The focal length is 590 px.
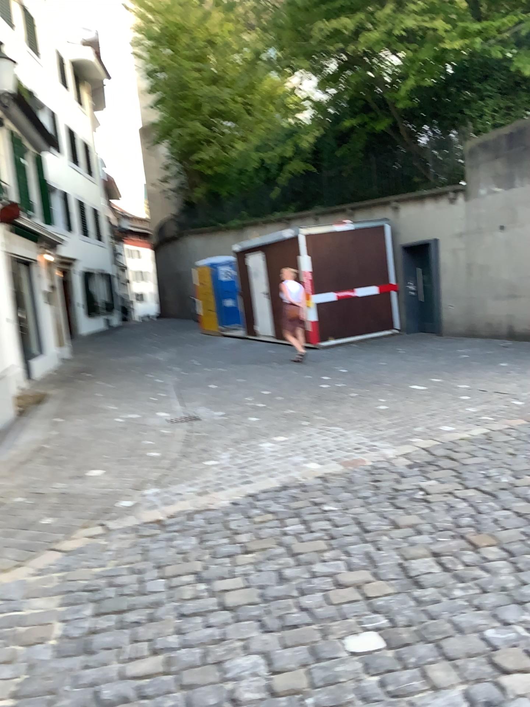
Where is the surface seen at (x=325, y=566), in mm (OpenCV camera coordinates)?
(303, 1077, 2873)

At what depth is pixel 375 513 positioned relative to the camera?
347cm

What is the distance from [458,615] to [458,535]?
0.75 metres

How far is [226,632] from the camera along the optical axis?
2391 millimetres

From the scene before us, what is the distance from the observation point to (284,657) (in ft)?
7.17

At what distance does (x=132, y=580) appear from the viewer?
2947 millimetres

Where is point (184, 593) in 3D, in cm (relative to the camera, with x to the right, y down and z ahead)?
(-37, 116, 274)

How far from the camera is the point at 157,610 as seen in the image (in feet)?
8.61

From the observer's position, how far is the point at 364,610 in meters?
2.43

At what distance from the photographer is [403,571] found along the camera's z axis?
272 cm

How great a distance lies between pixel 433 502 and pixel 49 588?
7.18 feet

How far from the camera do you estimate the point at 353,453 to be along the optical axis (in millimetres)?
4770

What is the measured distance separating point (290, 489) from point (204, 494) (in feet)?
2.02

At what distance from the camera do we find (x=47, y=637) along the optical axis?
252 centimetres

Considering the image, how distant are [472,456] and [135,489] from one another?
2520 millimetres

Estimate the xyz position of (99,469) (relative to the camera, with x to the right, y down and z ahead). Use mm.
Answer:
(-1392, 1047, 4973)
